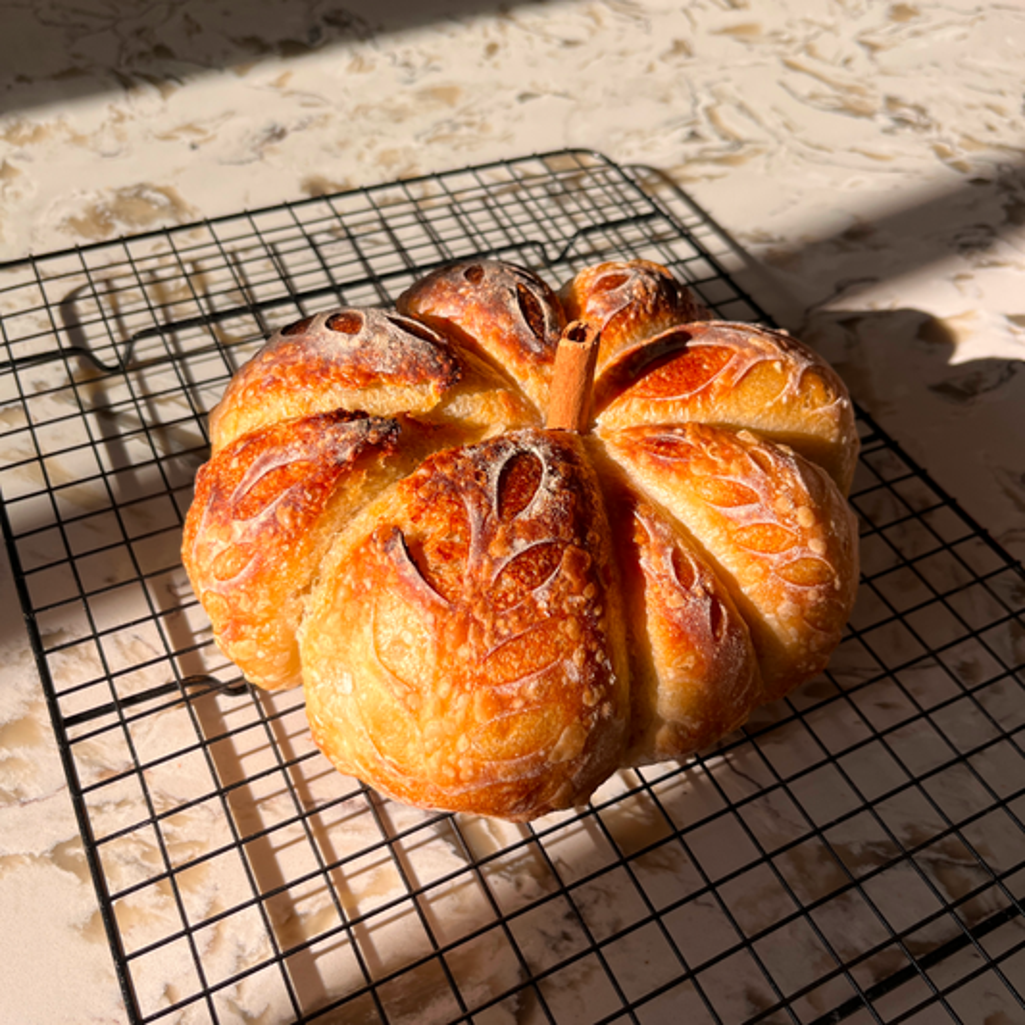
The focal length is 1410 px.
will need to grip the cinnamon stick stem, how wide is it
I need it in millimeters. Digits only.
13
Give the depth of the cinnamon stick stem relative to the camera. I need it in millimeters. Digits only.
449
